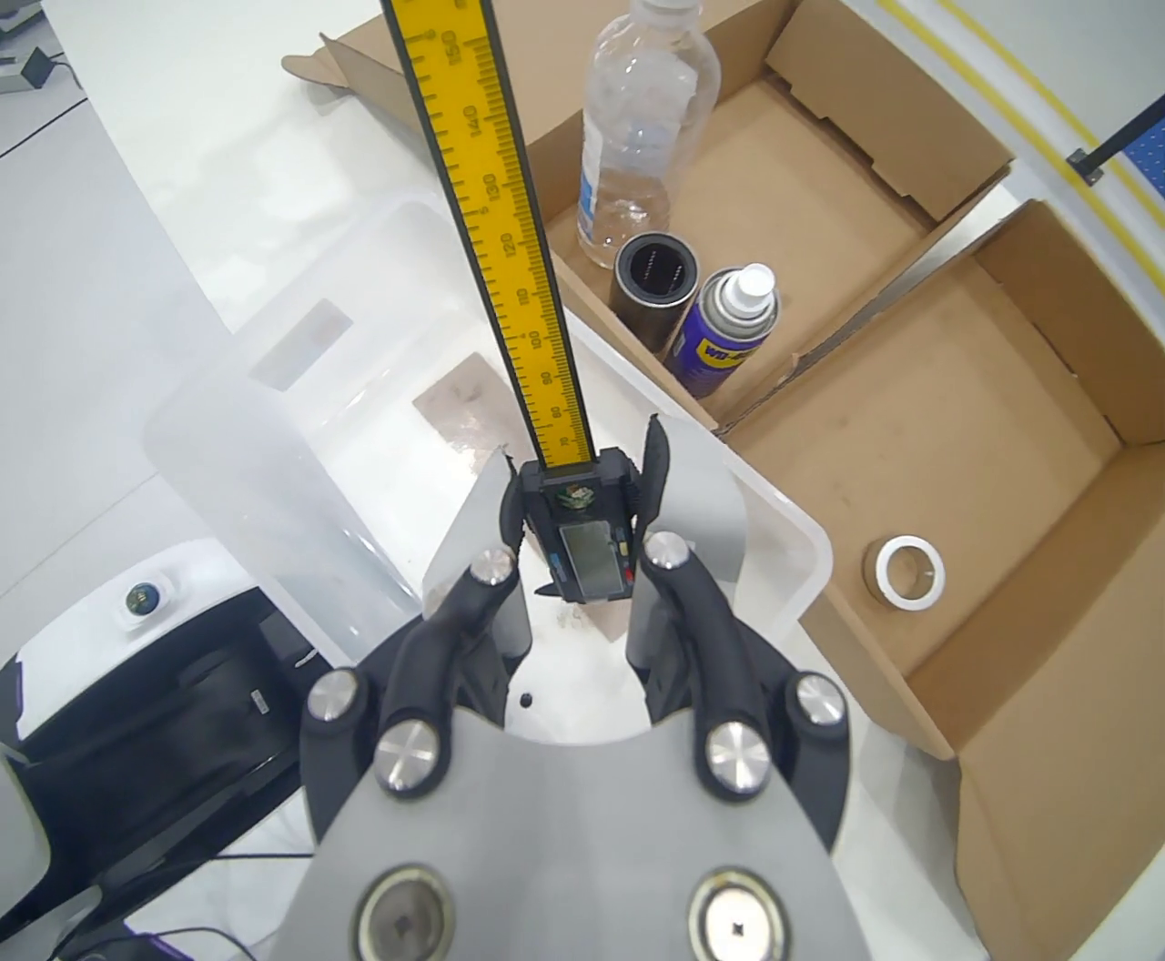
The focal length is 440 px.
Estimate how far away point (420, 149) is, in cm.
34.6
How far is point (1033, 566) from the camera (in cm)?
28.7
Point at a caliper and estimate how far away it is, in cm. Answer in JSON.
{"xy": [508, 257], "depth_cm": 8.5}
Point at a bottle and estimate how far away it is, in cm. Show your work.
Position in the image: (637, 136)
Edge pixels: (583, 127), (698, 140)
Apparent size = sqrt((698 - 583)**2 + (140 - 127)**2) = 116 px
Physical size ~ 6.0 cm
Depth = focal length * physical size / apparent size = 440 * 6.0 / 116 = 22.8 cm
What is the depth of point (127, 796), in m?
0.52
